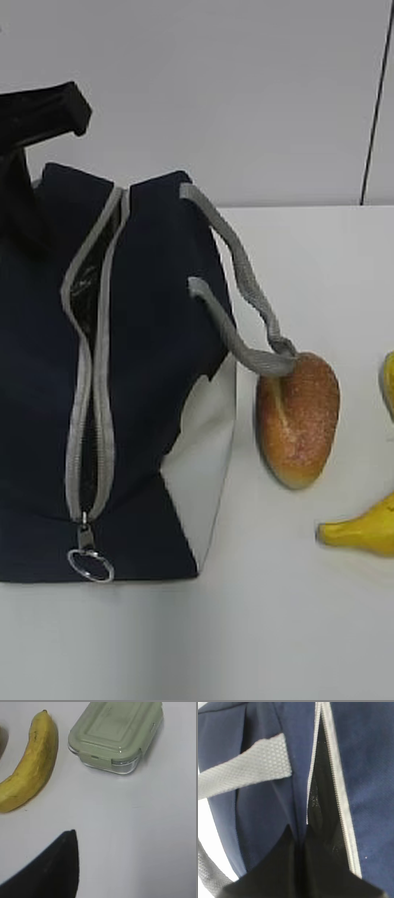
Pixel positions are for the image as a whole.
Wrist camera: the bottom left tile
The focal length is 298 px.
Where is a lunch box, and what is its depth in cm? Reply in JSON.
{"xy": [117, 726], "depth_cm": 39.8}
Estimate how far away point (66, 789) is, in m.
0.416
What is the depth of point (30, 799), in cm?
40.9
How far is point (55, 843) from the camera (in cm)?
10.5
